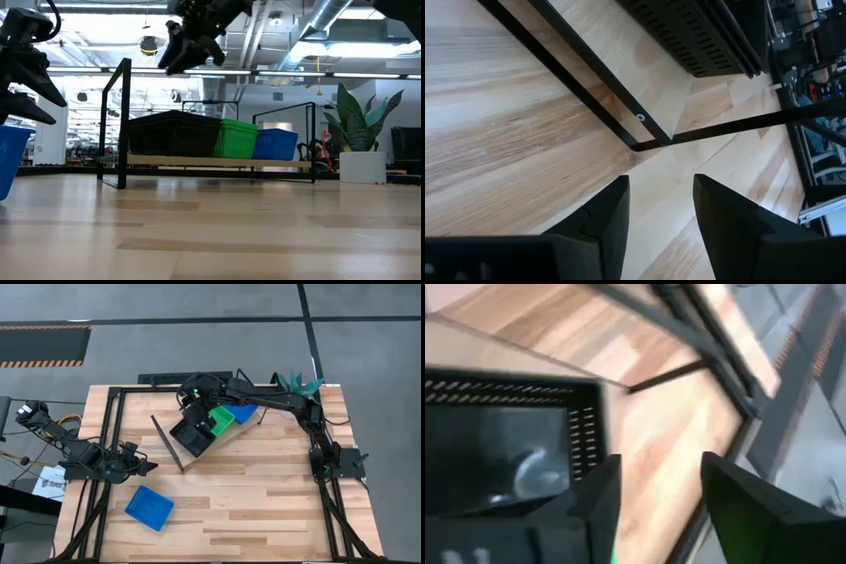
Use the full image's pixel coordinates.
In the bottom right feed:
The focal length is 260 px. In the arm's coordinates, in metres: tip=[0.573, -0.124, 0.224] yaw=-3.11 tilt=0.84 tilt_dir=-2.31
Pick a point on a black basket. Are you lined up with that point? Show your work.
Black basket: pixel (487, 451)
Going straight down, the gripper lands at: (520, 469)
Offset right in the image ≈ -0.033 m
Offset up in the image ≈ 0.018 m
Image right, in the arm's axes = (cos(yaw), sin(yaw)) = (cos(-3.11), sin(-3.11)) = (-1.000, -0.032)
Image up, in the arm's axes = (-sin(yaw), cos(yaw)) = (0.032, -1.000)
Move = offset right × image right + offset up × image up = -0.033 × (-1.000, -0.032) + 0.018 × (0.032, -1.000) = (0.034, -0.017) m
Target = tip + move = (0.573, -0.124) + (0.034, -0.017) = (0.607, -0.141) m
Distance to move = √(0.034² + (-0.017)²) = 0.038 m
Lined up (within 0.02 m)? 0.038 ≥ 0.02, so no
